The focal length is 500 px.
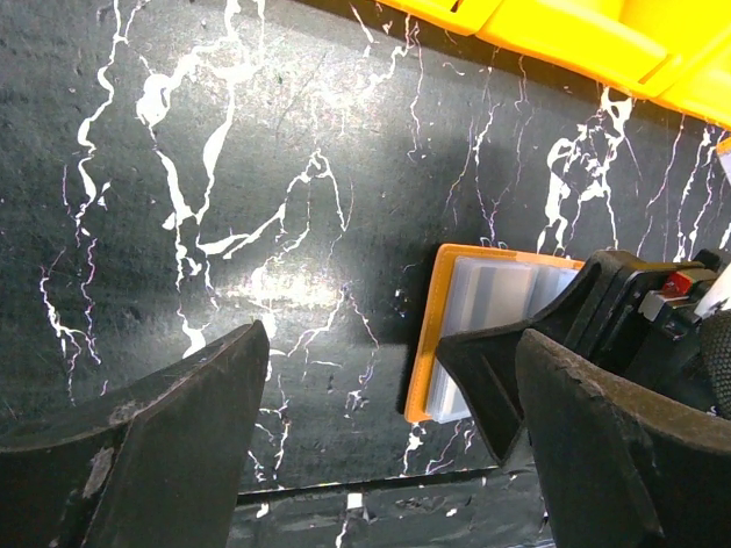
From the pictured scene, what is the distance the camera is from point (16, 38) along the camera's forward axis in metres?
0.186

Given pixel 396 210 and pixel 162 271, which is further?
pixel 396 210

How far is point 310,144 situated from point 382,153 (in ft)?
0.121

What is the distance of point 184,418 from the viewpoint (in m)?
0.096

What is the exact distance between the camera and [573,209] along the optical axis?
1.001ft

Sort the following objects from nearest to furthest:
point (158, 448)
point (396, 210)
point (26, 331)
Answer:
point (158, 448), point (26, 331), point (396, 210)

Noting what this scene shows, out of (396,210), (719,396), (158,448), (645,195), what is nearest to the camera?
(158,448)

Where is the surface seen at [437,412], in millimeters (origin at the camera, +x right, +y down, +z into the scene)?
(41, 78, 281)

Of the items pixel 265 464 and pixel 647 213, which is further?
pixel 647 213

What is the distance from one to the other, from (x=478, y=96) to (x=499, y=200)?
0.189 feet

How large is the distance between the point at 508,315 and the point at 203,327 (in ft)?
0.545

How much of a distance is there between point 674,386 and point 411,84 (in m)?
0.177

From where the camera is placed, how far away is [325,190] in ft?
0.795

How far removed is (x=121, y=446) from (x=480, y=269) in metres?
0.222

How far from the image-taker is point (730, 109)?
28.3cm

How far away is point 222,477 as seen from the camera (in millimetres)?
117

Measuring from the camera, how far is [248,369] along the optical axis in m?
0.136

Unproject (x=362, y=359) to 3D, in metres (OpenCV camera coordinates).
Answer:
(-0.001, 0.046, 0.271)

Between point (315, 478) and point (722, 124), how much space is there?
0.321m

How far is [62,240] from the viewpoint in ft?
0.677

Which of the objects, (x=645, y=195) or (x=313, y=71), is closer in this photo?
(x=313, y=71)

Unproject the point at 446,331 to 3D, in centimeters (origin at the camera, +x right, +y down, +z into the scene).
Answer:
(4.5, 3.2, 27.5)

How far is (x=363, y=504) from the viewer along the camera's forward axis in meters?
0.297
